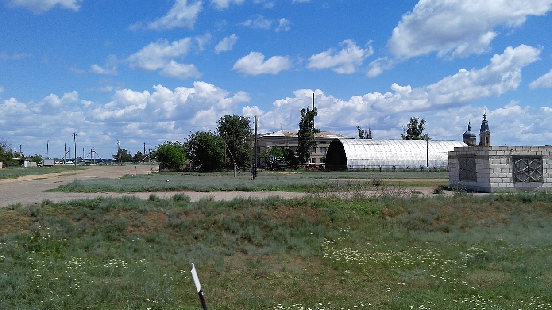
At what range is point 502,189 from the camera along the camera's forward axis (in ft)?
91.2

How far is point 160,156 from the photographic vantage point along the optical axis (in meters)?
76.9

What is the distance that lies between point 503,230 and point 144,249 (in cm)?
1463

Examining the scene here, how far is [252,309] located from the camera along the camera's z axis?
10438 millimetres

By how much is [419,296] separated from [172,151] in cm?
6842

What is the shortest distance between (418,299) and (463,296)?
1306 mm

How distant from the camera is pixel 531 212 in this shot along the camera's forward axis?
21.8 m

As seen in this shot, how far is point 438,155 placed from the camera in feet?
247

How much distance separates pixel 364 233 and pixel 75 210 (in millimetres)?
11873

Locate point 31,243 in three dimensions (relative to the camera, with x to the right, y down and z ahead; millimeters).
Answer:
(-7884, 2879, 14756)

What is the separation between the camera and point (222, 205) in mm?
20489

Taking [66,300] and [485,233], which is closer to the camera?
[66,300]

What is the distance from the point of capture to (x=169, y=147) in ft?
252

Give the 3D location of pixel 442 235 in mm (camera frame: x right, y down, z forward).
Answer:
(6824, 3308, 17801)

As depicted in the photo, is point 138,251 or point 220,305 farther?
point 138,251

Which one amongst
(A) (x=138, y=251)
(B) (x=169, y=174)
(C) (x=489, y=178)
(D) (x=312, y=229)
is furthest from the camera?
(B) (x=169, y=174)

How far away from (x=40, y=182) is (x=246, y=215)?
27.4 metres

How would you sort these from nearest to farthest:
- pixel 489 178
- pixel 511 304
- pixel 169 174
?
pixel 511 304 → pixel 489 178 → pixel 169 174

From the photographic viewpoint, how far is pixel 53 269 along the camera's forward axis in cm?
1303

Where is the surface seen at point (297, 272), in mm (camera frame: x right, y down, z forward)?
(678, 3704, 13946)

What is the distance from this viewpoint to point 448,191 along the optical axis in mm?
29505

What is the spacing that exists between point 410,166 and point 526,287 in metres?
63.7

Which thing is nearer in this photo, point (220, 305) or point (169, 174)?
point (220, 305)
